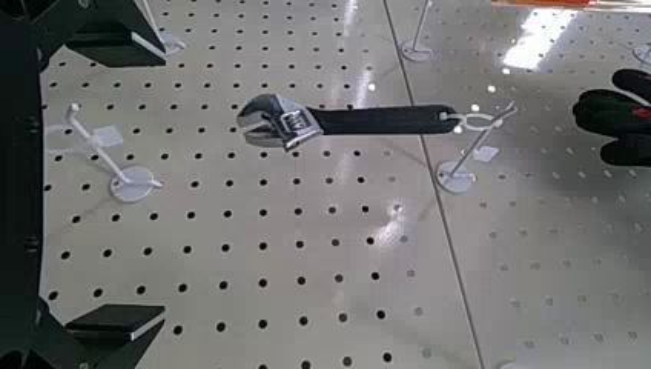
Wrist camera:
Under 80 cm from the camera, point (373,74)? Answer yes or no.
Yes.

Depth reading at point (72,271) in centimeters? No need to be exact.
24 cm.

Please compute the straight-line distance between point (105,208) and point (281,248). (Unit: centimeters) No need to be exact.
15 cm.

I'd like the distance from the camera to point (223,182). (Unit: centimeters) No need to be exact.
29 cm.

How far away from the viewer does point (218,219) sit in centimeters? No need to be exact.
27 cm.

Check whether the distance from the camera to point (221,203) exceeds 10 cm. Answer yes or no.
Yes.

